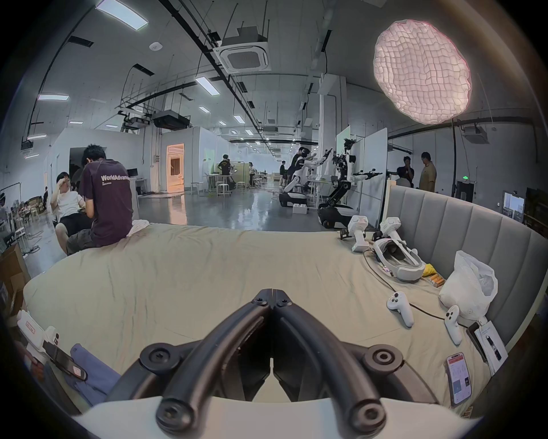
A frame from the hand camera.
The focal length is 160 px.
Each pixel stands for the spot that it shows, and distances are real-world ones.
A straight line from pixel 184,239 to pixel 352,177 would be 2.4 metres long.
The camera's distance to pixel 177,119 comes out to 5.0 metres.
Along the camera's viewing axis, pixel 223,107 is 5.9 metres out.
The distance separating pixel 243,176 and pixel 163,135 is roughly 4.5 metres.
